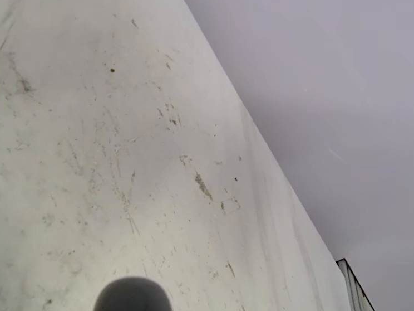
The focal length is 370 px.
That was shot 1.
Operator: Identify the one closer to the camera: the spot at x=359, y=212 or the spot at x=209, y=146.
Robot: The spot at x=209, y=146.
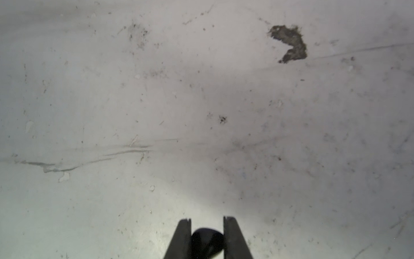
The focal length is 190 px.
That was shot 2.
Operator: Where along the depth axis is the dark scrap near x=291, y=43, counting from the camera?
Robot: 5.6 inches.
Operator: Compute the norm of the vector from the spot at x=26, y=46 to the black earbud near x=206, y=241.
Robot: 8.7 inches.
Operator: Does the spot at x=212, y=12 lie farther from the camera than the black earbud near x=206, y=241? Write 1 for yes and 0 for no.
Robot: 1
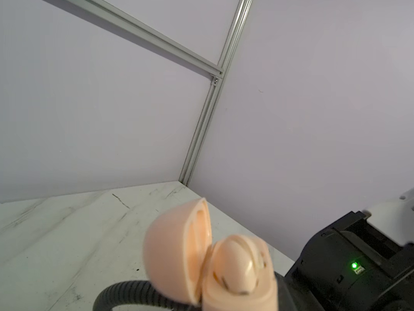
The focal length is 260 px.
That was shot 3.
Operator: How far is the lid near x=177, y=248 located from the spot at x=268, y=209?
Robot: 31.5 inches.
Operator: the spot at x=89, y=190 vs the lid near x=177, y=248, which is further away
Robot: The spot at x=89, y=190.
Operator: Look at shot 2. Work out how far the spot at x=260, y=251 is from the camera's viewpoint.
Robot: 5.4 inches.
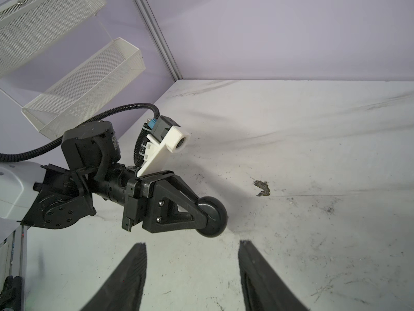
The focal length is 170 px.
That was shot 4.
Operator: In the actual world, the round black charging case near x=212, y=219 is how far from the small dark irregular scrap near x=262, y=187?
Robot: 4.5 inches.
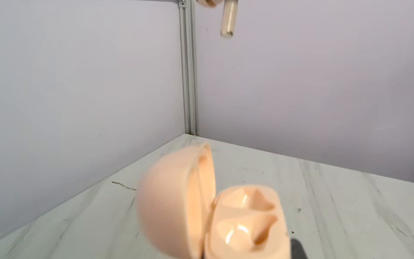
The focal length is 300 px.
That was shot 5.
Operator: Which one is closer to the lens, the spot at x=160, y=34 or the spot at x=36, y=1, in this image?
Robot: The spot at x=36, y=1.
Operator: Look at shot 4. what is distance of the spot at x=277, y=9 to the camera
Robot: 14.8 inches.
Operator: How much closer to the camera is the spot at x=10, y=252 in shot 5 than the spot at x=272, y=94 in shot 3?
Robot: 11.8 inches.
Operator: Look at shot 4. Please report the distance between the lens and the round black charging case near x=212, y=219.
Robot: 8.9 inches.
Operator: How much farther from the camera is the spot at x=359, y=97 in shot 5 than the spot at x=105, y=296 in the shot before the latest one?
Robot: 24.1 inches.
